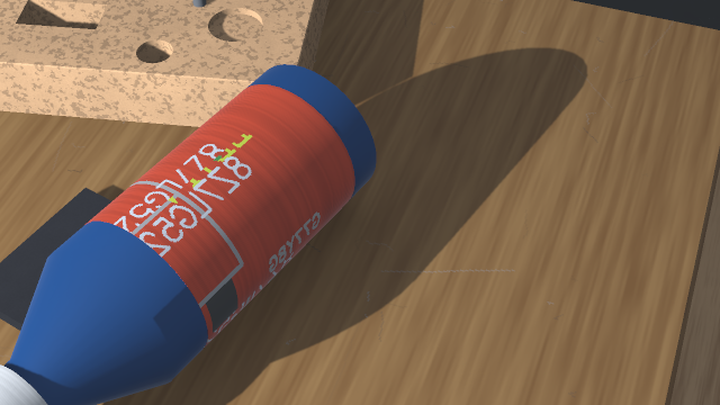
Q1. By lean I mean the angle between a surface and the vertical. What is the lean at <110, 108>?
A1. 0°

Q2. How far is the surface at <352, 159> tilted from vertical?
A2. 18°

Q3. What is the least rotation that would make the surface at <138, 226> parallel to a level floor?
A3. 2°

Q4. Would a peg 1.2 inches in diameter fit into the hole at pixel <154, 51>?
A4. no

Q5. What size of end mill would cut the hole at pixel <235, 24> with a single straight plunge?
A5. 1.0 inches

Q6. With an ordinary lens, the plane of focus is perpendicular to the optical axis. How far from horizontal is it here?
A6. 43°

